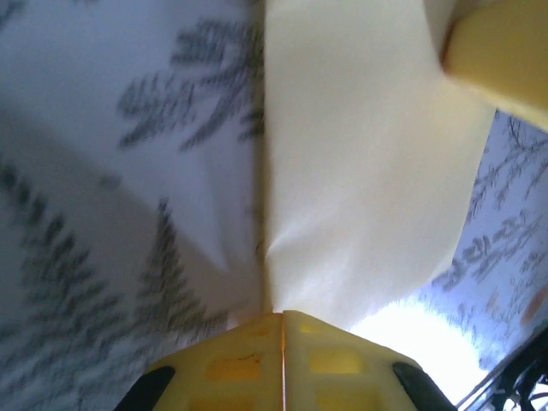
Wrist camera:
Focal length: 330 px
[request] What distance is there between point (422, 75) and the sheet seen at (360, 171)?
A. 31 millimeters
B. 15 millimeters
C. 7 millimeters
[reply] A. 31 millimeters
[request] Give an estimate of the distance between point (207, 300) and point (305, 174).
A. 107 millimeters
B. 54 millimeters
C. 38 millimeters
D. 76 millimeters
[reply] C. 38 millimeters
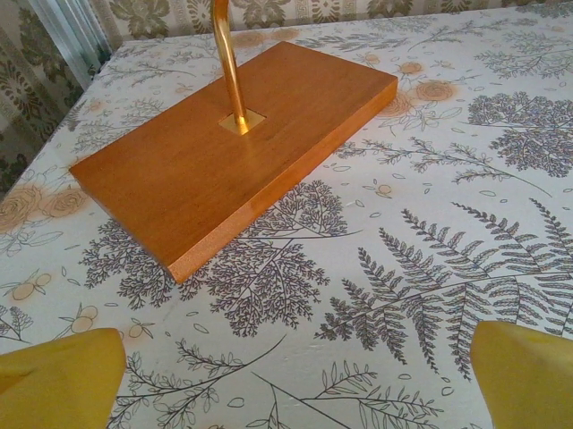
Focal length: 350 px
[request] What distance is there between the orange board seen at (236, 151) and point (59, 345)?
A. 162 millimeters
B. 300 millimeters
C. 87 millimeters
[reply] A. 162 millimeters
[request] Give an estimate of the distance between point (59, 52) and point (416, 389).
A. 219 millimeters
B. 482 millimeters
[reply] B. 482 millimeters
